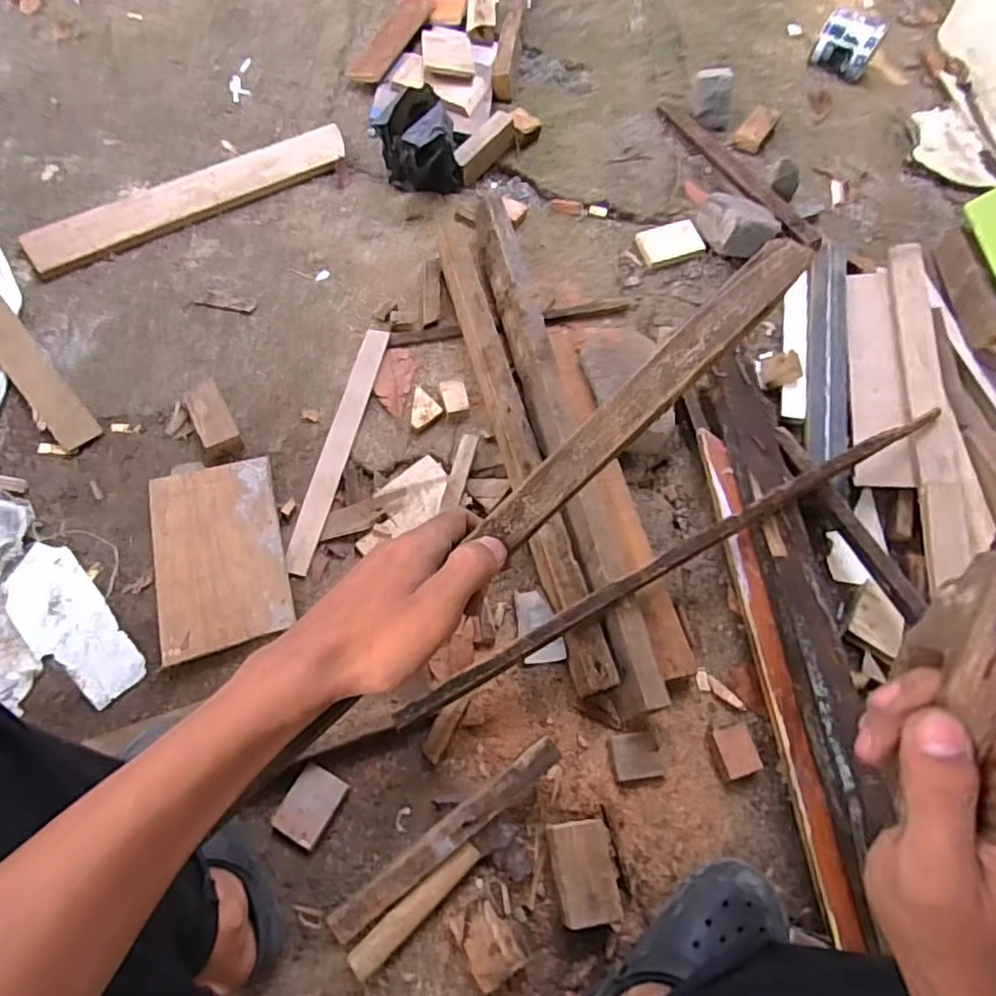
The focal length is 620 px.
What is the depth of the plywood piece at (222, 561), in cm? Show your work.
Endpoints: (199, 469), (230, 649)
Physical span ≈ 25.2 cm
Apparent span = √((230 - 199)² + (649 - 469)²) = 183 px
Depth = focal length · physical span / apparent span = 620 · 25.2 / 183 = 85.4 cm
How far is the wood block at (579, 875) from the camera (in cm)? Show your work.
Endpoints: (576, 820), (593, 928)
Physical span ≈ 12.2 cm
Apparent span = √((593 - 576)² + (928 - 820)²) = 109 px
Depth = focal length · physical span / apparent span = 620 · 12.2 / 109 = 69.4 cm
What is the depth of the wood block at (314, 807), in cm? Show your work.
Endpoints: (330, 772), (288, 840)
Physical span ≈ 9.3 cm
Apparent span = √((330 - 288)² + (840 - 772)²) = 80 px
Depth = focal length · physical span / apparent span = 620 · 9.3 / 80 = 72.1 cm
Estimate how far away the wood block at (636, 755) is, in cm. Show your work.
Endpoints: (611, 761), (660, 752)
Physical span ≈ 6.1 cm
Apparent span = √((660 - 611)² + (761 - 752)²) = 50 px
Depth = focal length · physical span / apparent span = 620 · 6.1 / 50 = 75.6 cm
